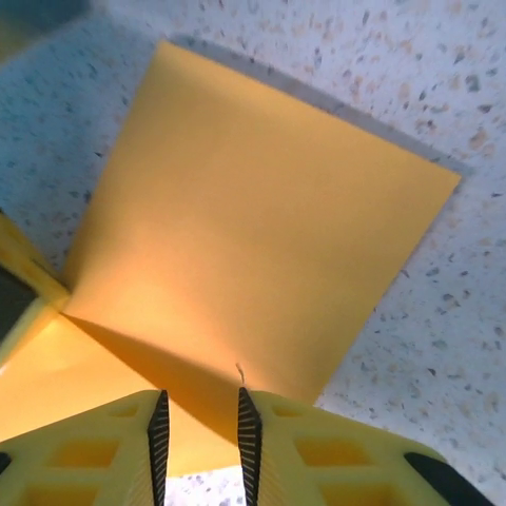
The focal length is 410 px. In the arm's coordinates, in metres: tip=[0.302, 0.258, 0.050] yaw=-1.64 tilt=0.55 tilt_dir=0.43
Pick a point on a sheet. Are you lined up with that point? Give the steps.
Sheet: at (249, 222)
Going straight down, the gripper lands at: (239, 365)
Error right in the image: about 0.004 m
Error up in the image: about 0.046 m
Image right, in the arm's axes = (cos(yaw), sin(yaw)) = (cos(-1.64), sin(-1.64)) = (-0.069, -0.998)
Image up, in the arm's axes = (-sin(yaw), cos(yaw)) = (0.998, -0.069)
Move = error right * image right + error up * image up = 0.004 * (-0.069, -0.998) + 0.046 * (0.998, -0.069) = (0.046, -0.007) m
New position = tip + move = (0.302, 0.258) + (0.046, -0.007) = (0.348, 0.251) m
Length of the move = sqrt(0.046^2 + (-0.007)^2) = 0.047 m
Lined up (within 0.02 m)? 0.047 >= 0.02, so no
